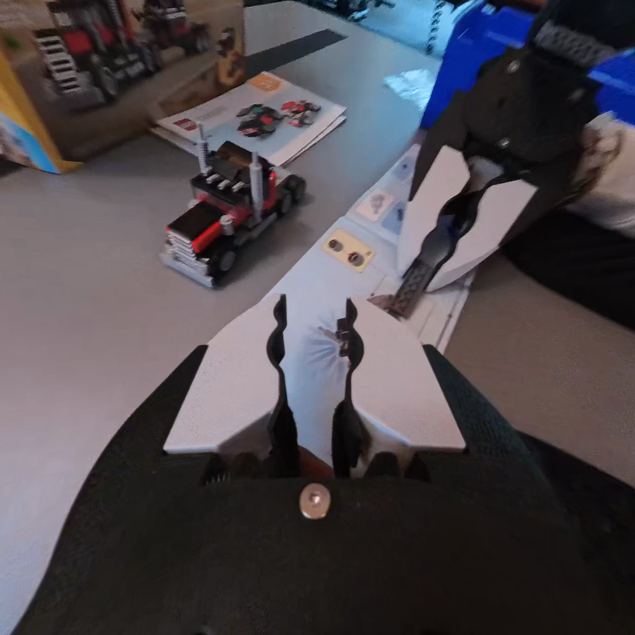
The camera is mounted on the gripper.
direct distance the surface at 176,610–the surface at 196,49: 394 mm.
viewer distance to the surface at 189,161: 251 mm.
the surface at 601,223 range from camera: 277 mm.
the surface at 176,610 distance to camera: 38 mm.
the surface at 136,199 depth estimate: 215 mm.
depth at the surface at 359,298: 120 mm.
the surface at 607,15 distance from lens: 107 mm.
